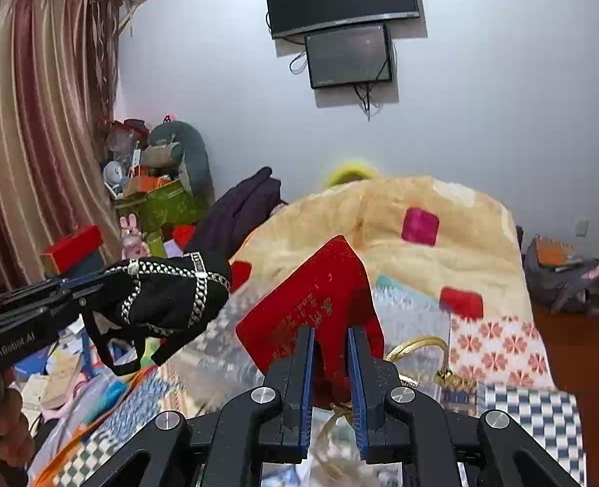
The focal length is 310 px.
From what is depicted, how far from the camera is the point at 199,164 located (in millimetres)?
1770

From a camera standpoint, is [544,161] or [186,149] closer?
[544,161]

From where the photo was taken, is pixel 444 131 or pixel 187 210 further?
pixel 187 210

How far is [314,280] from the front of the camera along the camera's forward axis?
0.133 meters

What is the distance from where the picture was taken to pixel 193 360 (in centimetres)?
37.9

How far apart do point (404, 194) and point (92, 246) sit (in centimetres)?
120.7

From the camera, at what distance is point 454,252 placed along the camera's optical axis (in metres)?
0.633

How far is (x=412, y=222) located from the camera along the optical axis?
2.281 ft

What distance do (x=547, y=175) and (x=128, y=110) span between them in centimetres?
274.4

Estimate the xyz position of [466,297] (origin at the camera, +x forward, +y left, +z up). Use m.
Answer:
(0.510, -0.310, -0.099)

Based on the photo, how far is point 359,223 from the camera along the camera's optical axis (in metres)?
0.741

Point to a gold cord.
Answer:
(409,346)

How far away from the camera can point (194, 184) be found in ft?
5.827

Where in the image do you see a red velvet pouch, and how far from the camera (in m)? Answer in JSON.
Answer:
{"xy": [311, 310], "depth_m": 0.129}

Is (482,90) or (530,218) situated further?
(530,218)

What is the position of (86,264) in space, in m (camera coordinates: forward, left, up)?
(1.069, 0.900, -0.072)

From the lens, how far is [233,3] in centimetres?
134.4

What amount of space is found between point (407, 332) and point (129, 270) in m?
0.386

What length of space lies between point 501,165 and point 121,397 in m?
1.680
